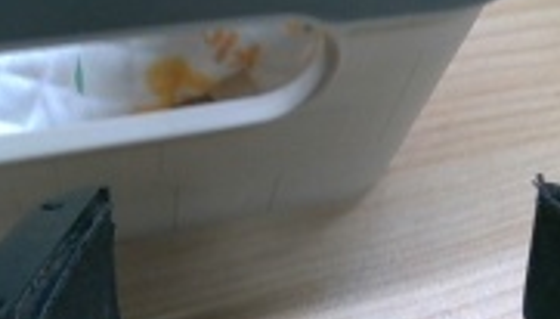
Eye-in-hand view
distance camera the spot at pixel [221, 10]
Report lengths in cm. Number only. 10.1
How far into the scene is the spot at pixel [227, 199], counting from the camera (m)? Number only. 0.159
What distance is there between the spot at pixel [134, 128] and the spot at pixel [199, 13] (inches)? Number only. 1.2
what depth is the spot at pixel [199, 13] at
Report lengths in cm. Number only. 10.1
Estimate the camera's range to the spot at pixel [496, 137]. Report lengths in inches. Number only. 8.3
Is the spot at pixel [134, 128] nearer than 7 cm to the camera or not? nope
